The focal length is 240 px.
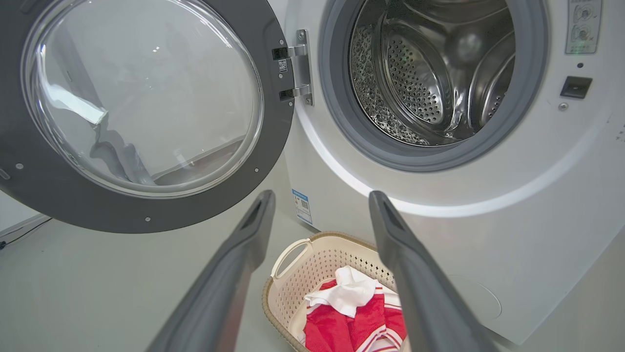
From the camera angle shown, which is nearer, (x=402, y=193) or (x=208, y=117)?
(x=208, y=117)

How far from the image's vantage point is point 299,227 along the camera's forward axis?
72.9 cm

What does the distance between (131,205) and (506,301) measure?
1.964ft

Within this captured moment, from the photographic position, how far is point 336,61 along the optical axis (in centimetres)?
42.0

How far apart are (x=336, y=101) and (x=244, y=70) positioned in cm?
16.8

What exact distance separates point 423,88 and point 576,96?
45.9 centimetres

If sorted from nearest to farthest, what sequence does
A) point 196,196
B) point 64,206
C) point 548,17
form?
point 548,17 → point 64,206 → point 196,196

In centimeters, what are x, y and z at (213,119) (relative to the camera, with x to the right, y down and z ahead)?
(-14.6, -8.4, 35.9)

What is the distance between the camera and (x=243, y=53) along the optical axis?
0.35 meters

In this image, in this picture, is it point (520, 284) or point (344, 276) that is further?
point (344, 276)

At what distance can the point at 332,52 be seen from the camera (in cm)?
40.3

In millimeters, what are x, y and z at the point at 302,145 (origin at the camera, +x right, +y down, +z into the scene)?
(-17, -66, 533)

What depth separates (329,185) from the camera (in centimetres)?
53.3

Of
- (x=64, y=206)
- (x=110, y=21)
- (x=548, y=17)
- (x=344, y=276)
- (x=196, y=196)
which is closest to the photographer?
(x=548, y=17)

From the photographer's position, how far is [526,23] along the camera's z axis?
22.5 cm

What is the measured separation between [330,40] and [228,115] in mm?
203

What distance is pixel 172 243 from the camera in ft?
2.36

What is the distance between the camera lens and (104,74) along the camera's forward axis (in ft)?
0.88

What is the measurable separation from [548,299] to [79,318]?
0.92 metres

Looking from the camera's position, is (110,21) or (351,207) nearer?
(110,21)

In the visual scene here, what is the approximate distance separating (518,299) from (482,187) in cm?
19.1

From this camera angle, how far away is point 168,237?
2.439 ft

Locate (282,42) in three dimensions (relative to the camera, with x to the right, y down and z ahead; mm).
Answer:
(-46, -220, 394)
